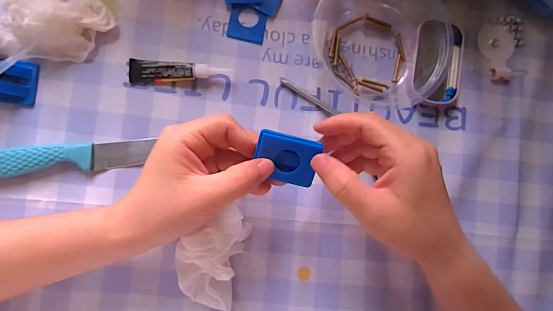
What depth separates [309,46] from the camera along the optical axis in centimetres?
32.9

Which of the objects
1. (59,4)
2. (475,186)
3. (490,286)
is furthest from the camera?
(475,186)

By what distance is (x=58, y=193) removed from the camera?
0.300 meters

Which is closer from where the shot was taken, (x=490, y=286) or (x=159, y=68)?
(x=490, y=286)

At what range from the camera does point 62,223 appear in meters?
0.242

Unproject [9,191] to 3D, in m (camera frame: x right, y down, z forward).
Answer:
(-0.209, 0.028, 0.297)

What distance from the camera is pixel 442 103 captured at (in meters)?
0.339

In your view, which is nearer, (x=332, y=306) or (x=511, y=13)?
(x=332, y=306)

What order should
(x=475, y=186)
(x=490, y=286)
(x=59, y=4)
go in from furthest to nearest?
(x=475, y=186) > (x=59, y=4) > (x=490, y=286)

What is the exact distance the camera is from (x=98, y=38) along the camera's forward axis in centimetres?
31.2

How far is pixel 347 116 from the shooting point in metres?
0.240

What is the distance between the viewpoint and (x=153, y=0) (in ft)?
1.053

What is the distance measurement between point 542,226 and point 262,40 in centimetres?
31.3

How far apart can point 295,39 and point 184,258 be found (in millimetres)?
208

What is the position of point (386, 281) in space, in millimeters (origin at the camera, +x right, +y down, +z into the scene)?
(96, 109, 315)

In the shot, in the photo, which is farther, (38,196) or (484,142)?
(484,142)

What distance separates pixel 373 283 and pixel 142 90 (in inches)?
10.09

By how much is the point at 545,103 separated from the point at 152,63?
1.206 feet

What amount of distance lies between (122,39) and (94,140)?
0.088 m

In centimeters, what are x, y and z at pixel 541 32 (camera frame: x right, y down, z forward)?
(26.3, -12.1, 35.6)

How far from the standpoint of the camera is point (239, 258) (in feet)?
1.018

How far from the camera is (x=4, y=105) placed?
0.298 meters

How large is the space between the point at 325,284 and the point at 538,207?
0.218 m
